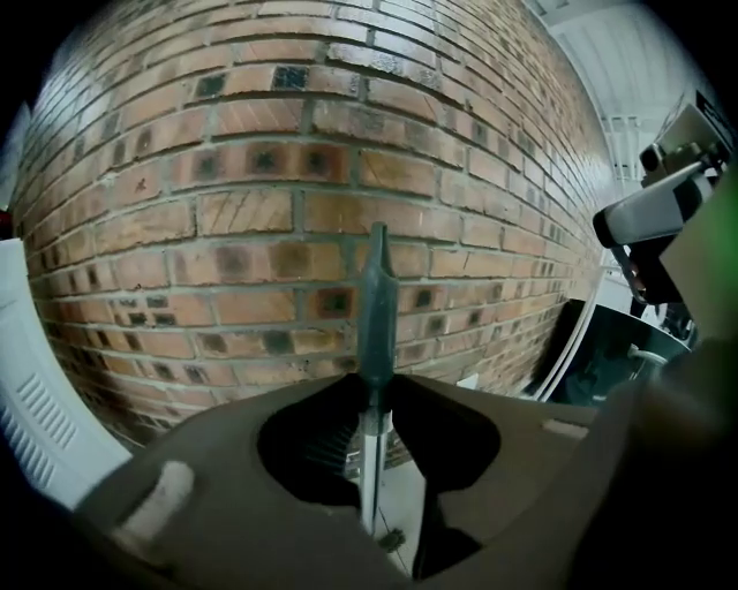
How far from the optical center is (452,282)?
294mm

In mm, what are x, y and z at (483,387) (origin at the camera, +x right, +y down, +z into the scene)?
(393, 336, 508)

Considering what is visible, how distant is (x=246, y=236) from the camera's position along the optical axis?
174mm

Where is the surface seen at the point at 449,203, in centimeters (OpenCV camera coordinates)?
(11.9, -13.9, 24.0)

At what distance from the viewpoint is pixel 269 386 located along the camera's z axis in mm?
253

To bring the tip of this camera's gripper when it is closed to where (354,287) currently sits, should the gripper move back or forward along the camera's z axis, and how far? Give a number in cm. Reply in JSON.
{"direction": "forward", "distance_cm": 12.9}

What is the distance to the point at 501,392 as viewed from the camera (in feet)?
2.005

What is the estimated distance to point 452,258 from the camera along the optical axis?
276 millimetres

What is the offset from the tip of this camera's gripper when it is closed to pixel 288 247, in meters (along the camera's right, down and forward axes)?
(-0.108, -0.108, 0.085)

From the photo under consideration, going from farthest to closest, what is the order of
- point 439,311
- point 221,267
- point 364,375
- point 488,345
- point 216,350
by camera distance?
point 488,345 → point 439,311 → point 216,350 → point 221,267 → point 364,375

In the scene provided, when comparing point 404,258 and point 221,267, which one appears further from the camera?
point 404,258

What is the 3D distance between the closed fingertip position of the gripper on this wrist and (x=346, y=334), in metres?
0.160

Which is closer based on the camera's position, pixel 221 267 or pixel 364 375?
pixel 364 375

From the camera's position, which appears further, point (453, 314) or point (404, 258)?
point (453, 314)

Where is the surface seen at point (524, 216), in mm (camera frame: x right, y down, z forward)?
(351, -178, 307)

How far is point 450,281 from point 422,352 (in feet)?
0.487

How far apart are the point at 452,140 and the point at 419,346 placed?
1.191 ft

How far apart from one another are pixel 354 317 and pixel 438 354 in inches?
8.57

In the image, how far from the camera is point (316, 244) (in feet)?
0.670

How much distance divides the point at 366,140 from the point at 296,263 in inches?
7.03

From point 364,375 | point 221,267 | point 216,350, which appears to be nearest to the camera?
point 364,375

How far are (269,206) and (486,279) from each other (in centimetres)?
39.1

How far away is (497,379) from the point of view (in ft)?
1.746

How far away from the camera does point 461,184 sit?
0.236 metres

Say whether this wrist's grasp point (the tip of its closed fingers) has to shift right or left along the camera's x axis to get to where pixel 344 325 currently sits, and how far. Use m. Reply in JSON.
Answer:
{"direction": "left", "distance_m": 0.049}

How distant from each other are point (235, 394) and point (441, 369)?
42.8cm

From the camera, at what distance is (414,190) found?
218 mm
